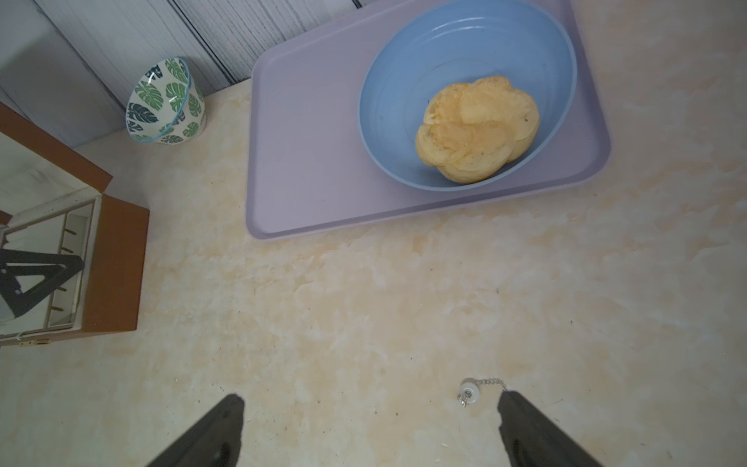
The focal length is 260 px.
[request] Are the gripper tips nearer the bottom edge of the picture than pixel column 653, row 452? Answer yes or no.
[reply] no
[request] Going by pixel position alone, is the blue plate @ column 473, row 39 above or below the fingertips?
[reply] above
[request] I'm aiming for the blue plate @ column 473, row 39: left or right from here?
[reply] right
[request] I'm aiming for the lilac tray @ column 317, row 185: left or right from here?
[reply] left
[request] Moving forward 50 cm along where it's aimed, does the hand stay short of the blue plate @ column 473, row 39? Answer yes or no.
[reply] no
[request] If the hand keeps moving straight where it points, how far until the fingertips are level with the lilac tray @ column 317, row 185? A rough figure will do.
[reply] 25 cm
